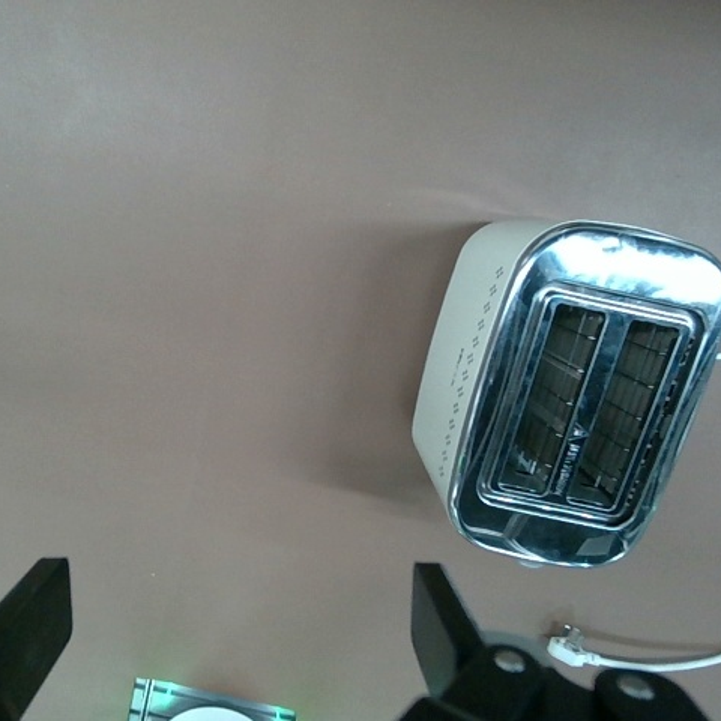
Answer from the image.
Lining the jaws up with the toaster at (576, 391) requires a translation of 218mm to the right and 11mm up.
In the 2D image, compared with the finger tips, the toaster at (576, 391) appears higher.
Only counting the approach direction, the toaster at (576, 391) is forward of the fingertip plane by 244mm.
